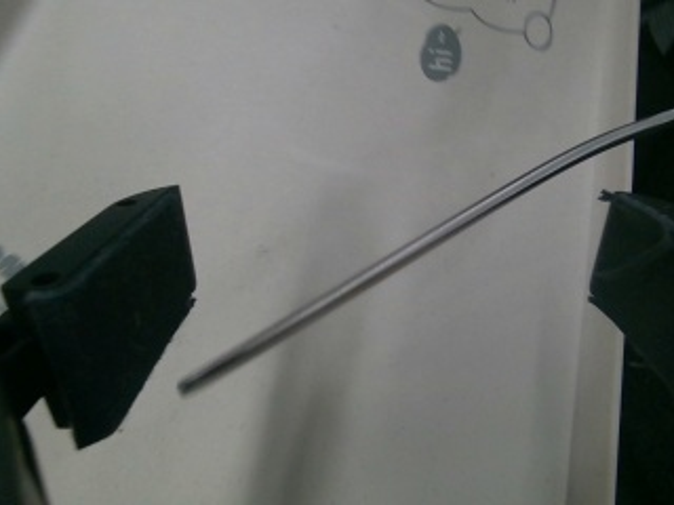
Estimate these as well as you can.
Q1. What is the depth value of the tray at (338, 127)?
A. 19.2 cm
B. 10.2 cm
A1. A. 19.2 cm

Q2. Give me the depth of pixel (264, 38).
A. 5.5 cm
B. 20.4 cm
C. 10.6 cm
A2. B. 20.4 cm

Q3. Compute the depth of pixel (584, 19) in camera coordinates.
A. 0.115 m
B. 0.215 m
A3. B. 0.215 m

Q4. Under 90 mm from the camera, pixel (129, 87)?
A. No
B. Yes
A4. A. No

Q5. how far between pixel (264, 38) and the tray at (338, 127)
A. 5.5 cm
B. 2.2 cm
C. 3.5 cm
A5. A. 5.5 cm

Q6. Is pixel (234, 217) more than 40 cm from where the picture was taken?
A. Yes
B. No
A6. B. No

